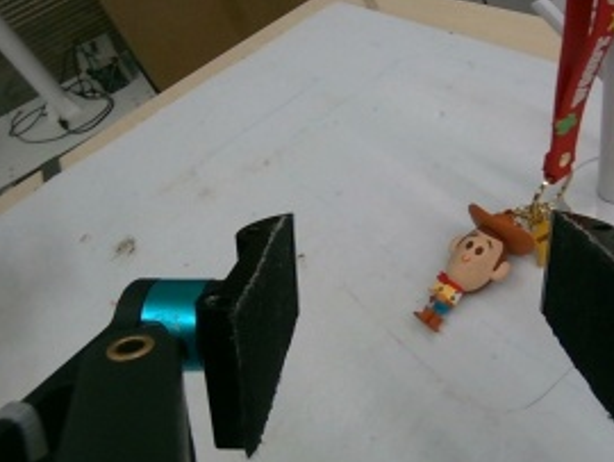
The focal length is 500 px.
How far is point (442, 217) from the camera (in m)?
0.306
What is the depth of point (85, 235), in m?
0.406
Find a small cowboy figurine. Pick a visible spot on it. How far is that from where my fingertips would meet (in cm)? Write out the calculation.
Where the fingertips would meet: at (409, 260), depth: about 11.2 cm
Small cowboy figurine: at (476, 267), depth: about 25.2 cm
Forward = object depth - fingertip depth = 25.2 - 11.2 = 14.0 cm
Right of the fingertips: about 4.5 cm
Down from the fingertips: about 1.2 cm
Total distance = sqrt(forward^2 + right^2 + down^2) = sqrt(14.0^2 + 4.5^2 + 1.2^2) = 14.8 cm
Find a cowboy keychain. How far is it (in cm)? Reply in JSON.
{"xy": [510, 233], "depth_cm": 25.0}
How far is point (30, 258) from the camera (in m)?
0.407
